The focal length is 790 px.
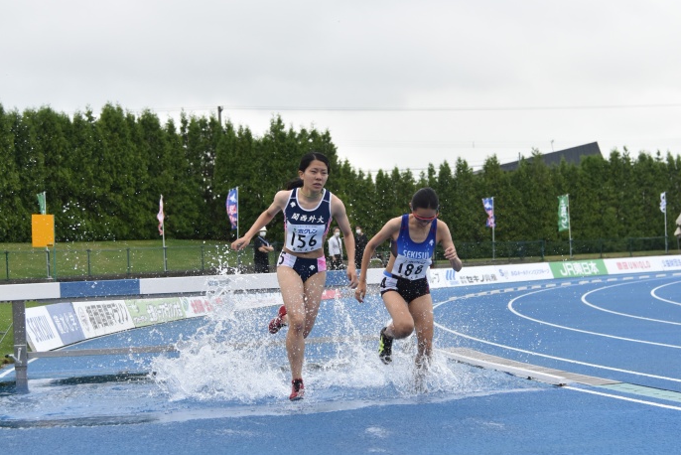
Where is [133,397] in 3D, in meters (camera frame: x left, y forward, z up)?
(2.05, 7.86, -1.69)

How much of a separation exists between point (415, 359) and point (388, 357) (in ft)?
1.06

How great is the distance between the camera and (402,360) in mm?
8625

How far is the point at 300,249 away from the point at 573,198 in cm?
5589

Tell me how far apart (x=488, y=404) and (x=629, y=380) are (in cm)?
246

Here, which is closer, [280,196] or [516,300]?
[280,196]

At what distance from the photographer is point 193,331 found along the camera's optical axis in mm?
15195

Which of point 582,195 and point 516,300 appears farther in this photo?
point 582,195

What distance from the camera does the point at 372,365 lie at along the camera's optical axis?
9102 millimetres

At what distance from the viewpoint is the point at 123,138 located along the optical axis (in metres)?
50.0

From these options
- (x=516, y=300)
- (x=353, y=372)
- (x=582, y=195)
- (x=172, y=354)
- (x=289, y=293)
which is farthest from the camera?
(x=582, y=195)

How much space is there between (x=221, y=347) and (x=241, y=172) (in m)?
43.8

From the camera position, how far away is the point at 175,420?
21.5ft

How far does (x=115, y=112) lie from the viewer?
51094mm

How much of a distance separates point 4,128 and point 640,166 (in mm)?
47224

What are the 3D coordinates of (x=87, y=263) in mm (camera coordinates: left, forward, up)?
(10983, 34437, -1575)

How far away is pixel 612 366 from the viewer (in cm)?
998

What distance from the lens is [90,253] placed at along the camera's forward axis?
3456cm

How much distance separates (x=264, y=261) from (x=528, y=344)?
1258 cm

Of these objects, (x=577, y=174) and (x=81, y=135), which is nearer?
(x=81, y=135)

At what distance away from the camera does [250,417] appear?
6629mm

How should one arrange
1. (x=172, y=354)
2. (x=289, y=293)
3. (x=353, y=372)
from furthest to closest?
1. (x=172, y=354)
2. (x=353, y=372)
3. (x=289, y=293)

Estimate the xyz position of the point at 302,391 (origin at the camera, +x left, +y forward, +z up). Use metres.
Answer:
(0.36, 7.36, -1.53)
